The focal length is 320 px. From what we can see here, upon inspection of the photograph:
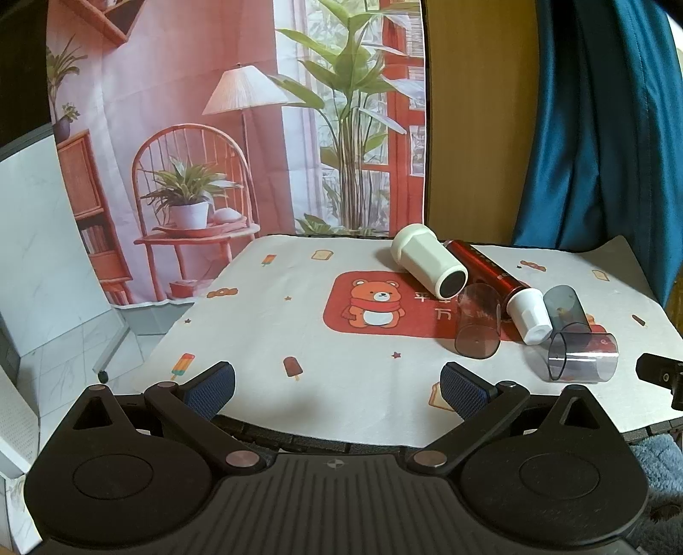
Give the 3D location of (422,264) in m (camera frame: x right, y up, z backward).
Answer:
(0.139, 0.043, -0.514)

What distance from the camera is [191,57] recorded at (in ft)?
2.03

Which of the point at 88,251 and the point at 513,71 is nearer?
the point at 513,71

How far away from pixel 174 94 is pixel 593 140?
1033mm

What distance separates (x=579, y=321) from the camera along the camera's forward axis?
360 mm

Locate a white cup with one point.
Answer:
(429, 263)

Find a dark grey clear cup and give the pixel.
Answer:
[568,305]

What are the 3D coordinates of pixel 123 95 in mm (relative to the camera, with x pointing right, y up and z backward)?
(-638, 576, -648)

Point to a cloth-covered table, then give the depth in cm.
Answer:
(299, 325), 48.7 cm

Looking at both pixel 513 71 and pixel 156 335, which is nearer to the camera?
pixel 513 71

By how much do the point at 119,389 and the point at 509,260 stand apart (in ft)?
4.31

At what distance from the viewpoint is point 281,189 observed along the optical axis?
869 millimetres

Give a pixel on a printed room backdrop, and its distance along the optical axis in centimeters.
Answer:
(214,128), 74.8 centimeters

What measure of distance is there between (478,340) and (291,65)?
75.9 centimetres

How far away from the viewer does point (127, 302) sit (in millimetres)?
1057

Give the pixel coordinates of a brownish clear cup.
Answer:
(478,322)

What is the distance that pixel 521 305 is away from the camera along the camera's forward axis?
0.42 meters

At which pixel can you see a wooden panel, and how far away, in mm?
(478, 128), 650 mm

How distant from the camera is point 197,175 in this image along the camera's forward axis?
32.41 inches

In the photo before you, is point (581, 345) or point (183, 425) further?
point (581, 345)

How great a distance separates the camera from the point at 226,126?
2.451ft

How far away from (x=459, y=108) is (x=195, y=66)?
70.3 cm

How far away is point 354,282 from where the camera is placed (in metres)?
0.58
